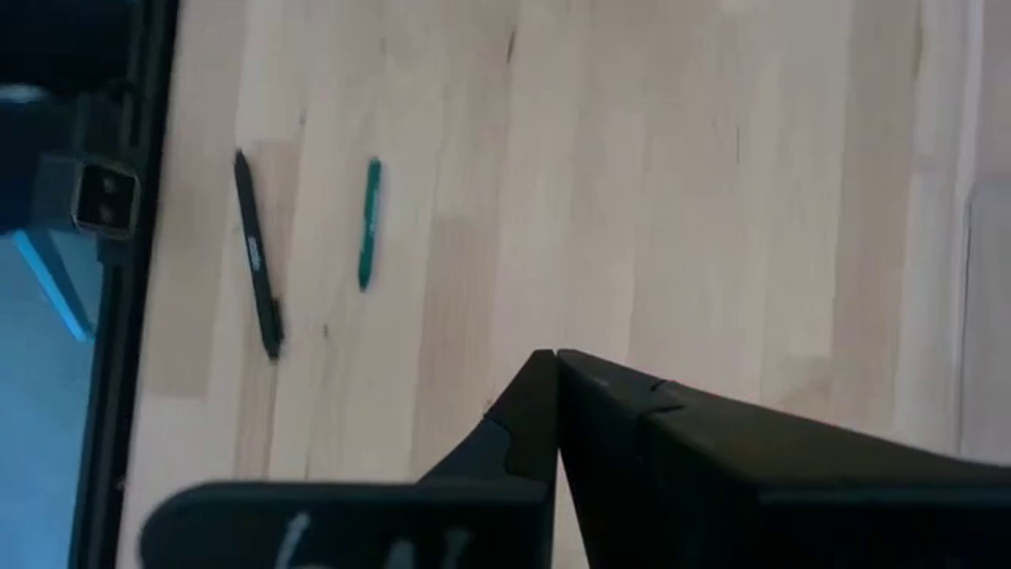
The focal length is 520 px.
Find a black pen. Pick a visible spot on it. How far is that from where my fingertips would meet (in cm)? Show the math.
Where the fingertips would meet: pixel (552, 372), depth: about 10.9 cm
Black pen: pixel (269, 307), depth: about 34.4 cm
Ahead = object depth - fingertip depth = 34.4 - 10.9 = 23.5 cm
Right of the fingertips: about -16.7 cm
Down from the fingertips: about -0.4 cm
Distance = sqrt(ahead^2 + right^2 + down^2) = sqrt(23.5^2 + (-16.7)^2 + (-0.4)^2) = 28.8 cm
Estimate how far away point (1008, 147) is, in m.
0.364
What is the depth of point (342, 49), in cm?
35.8
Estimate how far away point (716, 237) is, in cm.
35.8
